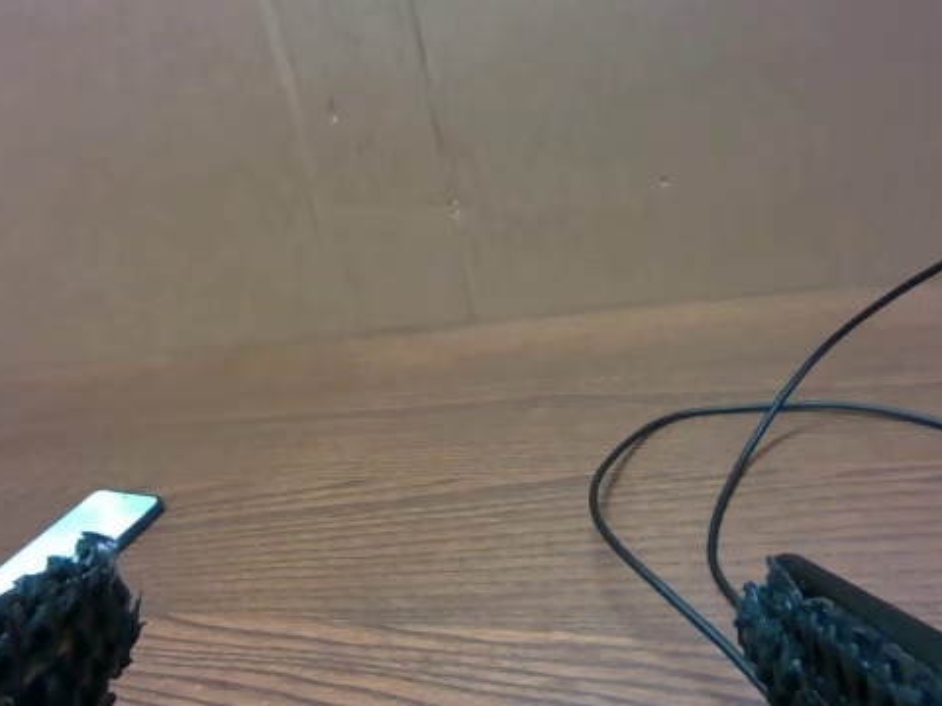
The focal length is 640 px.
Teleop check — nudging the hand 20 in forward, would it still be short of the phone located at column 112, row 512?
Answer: no
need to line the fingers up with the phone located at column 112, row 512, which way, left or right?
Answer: left
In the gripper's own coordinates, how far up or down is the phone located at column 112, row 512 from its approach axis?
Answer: 8.9 in down
